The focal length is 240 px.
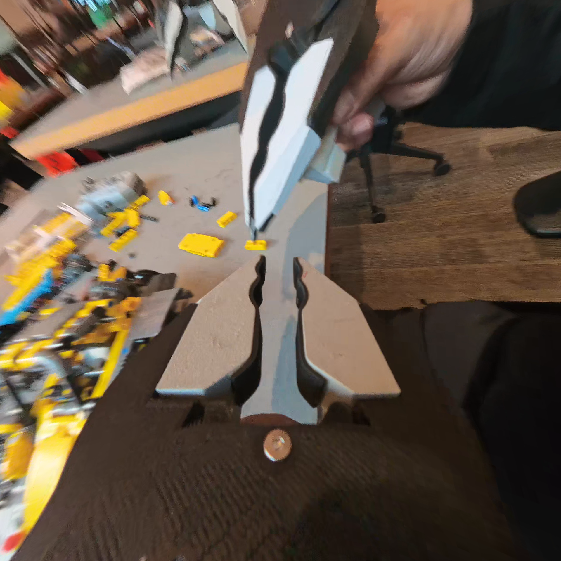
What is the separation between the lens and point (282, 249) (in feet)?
0.794

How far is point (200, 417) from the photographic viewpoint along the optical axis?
6.3 centimetres

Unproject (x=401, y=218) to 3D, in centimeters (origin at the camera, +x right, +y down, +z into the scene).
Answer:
(54.0, -27.9, 105.2)

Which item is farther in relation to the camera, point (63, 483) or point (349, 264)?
point (349, 264)

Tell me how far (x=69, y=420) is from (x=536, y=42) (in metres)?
0.380

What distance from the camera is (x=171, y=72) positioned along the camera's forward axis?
0.431m

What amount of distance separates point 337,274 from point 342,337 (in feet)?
3.109

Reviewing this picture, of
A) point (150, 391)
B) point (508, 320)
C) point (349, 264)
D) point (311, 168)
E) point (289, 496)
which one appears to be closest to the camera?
point (289, 496)

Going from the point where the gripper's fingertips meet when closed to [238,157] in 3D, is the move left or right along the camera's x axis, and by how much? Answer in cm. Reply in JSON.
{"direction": "left", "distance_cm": 6.6}

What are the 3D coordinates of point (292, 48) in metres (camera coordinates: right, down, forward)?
(0.007, -0.139, 0.141)

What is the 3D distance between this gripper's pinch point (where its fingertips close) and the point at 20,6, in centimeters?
674.9

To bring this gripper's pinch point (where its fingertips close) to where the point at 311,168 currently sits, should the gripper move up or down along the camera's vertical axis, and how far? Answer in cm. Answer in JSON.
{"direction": "up", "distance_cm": 5.7}

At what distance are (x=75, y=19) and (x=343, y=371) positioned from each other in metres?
5.172

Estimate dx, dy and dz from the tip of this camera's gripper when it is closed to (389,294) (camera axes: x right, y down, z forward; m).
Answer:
(0.413, 0.066, 0.737)

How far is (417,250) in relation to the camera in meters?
0.945

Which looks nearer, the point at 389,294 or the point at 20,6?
the point at 389,294

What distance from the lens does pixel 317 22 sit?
12.2 cm

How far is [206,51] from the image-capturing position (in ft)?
1.540

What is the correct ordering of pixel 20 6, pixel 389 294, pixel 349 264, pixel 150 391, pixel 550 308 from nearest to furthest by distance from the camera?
pixel 150 391 → pixel 550 308 → pixel 389 294 → pixel 349 264 → pixel 20 6

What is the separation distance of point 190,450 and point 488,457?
0.224 meters

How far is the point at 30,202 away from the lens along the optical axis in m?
0.563

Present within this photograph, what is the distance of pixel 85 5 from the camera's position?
3.255 metres

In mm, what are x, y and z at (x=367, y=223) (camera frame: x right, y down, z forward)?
(402, -262, 1091)

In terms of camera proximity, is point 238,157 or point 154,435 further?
point 238,157

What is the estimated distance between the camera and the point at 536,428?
146 mm

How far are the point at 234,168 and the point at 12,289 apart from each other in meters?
0.390

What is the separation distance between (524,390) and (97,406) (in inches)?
9.89
